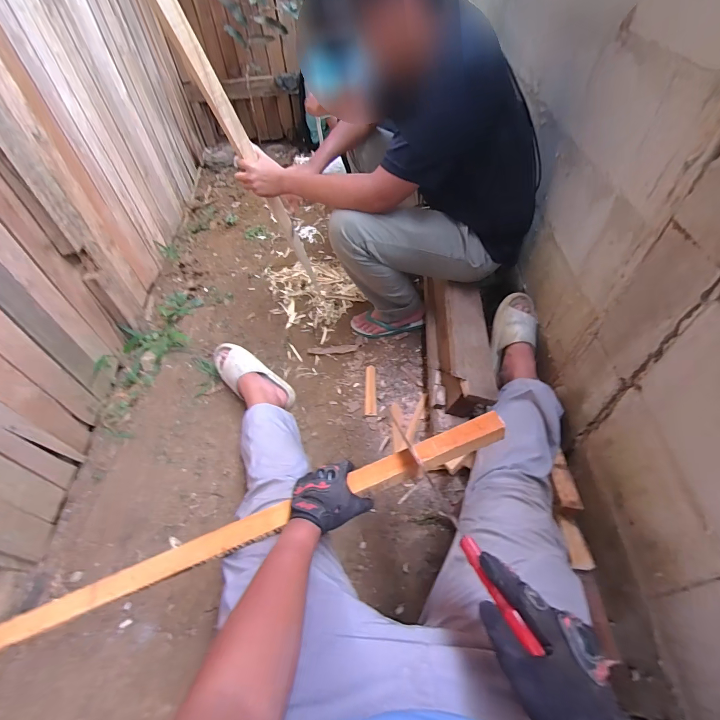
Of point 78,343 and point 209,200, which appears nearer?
point 78,343

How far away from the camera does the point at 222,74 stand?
7.245ft

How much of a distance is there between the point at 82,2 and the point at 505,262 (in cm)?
176.7

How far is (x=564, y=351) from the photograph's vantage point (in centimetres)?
90.1

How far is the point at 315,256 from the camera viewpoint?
1476 mm

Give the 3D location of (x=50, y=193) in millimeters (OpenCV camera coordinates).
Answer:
(-824, -443, 984)

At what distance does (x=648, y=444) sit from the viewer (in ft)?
2.013

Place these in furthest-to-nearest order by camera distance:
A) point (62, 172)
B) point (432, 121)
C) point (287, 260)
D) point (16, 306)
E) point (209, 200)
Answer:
point (209, 200) → point (287, 260) → point (62, 172) → point (16, 306) → point (432, 121)

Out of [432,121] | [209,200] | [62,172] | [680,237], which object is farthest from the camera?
[209,200]

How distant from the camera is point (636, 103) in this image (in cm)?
65.8

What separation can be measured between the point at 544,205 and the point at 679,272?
57.7cm

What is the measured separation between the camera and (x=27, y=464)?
919mm

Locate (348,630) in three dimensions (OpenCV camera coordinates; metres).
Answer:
(-0.016, 0.359, 0.491)

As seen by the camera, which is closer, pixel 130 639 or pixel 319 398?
pixel 130 639

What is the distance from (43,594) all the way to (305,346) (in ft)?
3.044

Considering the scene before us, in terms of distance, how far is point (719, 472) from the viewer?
1.595ft

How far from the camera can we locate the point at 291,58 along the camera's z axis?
213.7cm

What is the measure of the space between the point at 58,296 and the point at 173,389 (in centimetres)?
40.2

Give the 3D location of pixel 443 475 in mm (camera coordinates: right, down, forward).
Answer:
(222, 308, 982)

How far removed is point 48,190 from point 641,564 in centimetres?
157.5

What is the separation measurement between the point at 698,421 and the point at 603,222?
0.440 m

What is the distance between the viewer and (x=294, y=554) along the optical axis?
496mm

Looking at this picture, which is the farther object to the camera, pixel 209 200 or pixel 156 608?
pixel 209 200
